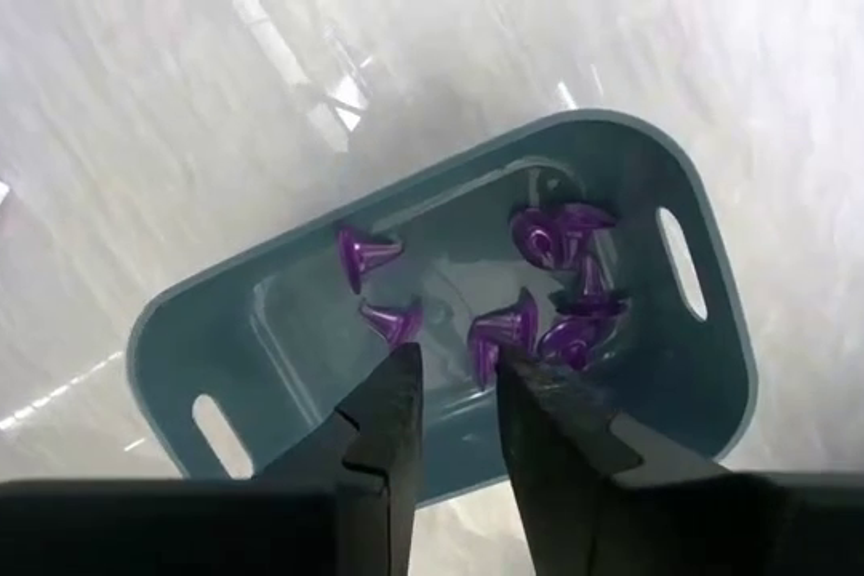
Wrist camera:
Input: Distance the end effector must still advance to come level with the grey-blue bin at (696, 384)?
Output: Roughly 3.3 centimetres.
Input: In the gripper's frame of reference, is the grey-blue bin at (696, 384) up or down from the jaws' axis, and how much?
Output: You'd move 2.3 centimetres down.
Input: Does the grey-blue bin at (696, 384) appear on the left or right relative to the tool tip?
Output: Easy: right.
